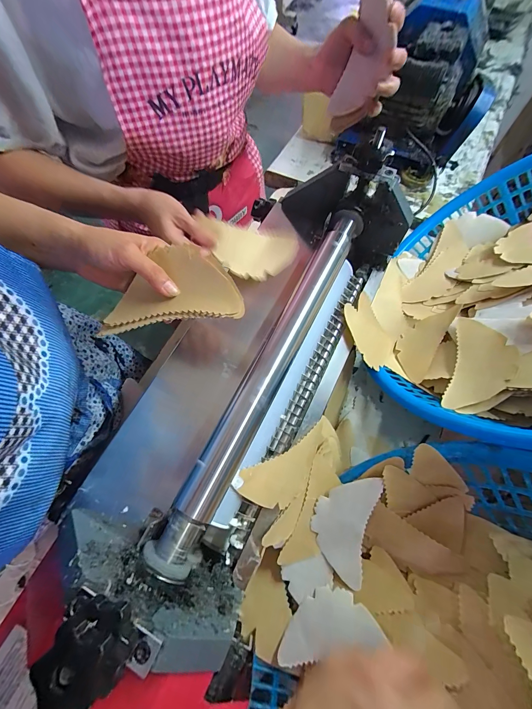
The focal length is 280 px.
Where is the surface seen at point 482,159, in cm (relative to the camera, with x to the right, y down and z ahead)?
(53.4, -48.2, 69.4)

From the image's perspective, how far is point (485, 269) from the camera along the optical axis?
0.480 m

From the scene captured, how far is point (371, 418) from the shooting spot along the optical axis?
51.0 cm

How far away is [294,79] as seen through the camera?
45.8 centimetres

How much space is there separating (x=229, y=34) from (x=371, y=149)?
20.0 centimetres

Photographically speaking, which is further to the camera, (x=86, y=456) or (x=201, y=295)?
(x=86, y=456)

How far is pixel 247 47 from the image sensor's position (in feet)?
1.128

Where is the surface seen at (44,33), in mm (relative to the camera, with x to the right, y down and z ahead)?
(-221, -320, 281)

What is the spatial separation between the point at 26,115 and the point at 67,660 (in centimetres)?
51.0

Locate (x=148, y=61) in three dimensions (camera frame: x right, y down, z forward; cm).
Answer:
(-12.4, -30.9, 29.6)

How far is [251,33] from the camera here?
1.094 feet

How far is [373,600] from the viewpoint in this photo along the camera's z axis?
354 mm

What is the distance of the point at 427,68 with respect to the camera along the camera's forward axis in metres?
0.515

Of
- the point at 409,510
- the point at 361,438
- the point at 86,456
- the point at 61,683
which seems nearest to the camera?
the point at 61,683

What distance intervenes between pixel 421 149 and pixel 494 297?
1.389ft

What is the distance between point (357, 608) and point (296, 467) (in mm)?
190

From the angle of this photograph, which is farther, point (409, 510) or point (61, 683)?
point (409, 510)

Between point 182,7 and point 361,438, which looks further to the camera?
point 361,438

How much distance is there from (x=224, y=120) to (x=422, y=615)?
0.662 m

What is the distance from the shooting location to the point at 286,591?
39.0cm

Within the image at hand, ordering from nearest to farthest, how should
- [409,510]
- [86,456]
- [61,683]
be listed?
[61,683] < [409,510] < [86,456]

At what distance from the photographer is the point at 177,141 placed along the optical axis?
0.367 metres

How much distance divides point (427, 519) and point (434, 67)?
74.8cm
